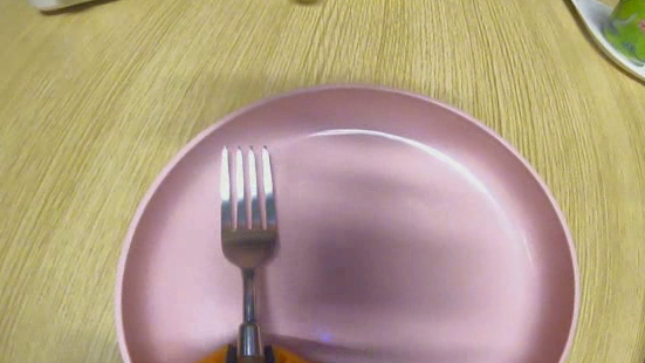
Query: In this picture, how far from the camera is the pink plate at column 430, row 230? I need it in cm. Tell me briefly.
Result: It's 18.0 centimetres away.
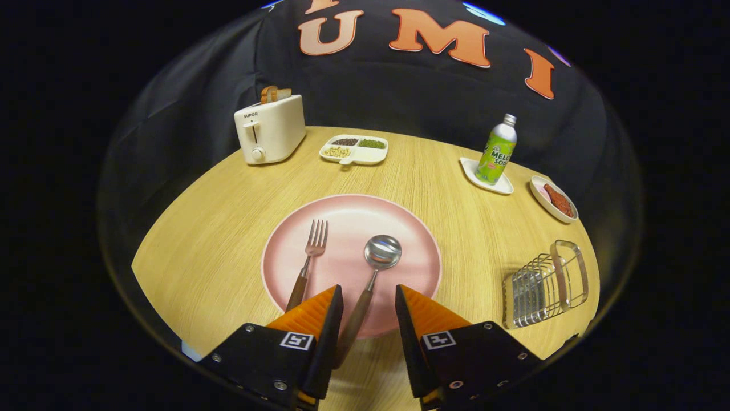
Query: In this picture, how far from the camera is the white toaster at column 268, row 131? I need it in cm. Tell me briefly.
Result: It's 32.0 centimetres away.
